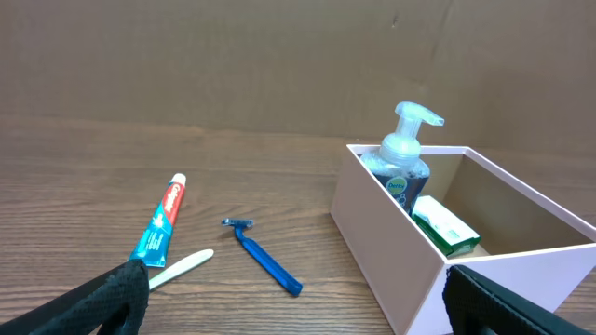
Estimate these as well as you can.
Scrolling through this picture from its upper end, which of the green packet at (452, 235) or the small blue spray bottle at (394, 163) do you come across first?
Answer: The small blue spray bottle
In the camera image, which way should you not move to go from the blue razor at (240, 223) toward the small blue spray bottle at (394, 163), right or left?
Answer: Left
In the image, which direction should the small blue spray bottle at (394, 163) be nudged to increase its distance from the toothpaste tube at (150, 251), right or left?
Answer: Right
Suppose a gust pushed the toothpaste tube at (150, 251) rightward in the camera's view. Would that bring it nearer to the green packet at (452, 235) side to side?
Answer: Yes
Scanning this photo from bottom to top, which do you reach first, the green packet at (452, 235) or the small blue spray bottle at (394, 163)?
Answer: The green packet
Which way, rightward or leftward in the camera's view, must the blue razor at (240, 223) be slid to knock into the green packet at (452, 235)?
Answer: Rightward
